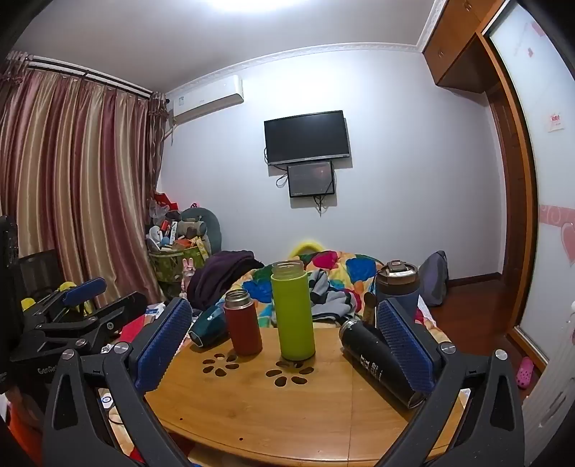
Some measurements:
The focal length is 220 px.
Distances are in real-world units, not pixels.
the spot at [272, 193] to the spot at [226, 287] straight line: 1.16 m
farthest of the spot at [158, 388] and the spot at [211, 167]: the spot at [211, 167]
farther of the spot at [272, 193] and the spot at [226, 287]: the spot at [272, 193]
the spot at [158, 388] / the spot at [211, 167] distance: 2.18 m
lens-to-spot at [344, 101] distance: 1.72 m
